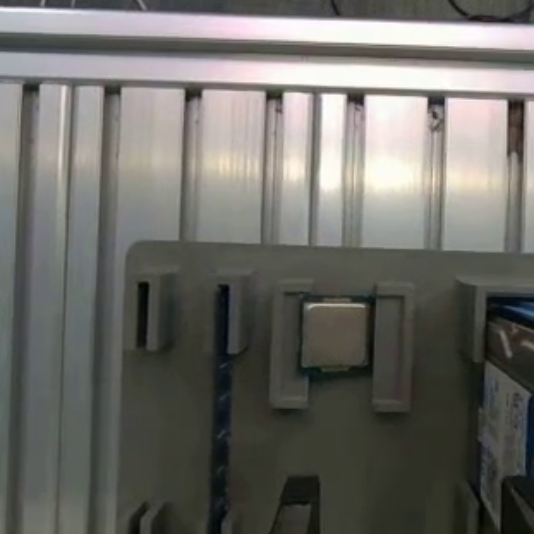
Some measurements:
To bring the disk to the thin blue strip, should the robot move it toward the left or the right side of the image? left
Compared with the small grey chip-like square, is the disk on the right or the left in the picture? right
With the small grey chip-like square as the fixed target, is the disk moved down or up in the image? up
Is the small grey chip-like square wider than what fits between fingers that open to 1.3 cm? yes
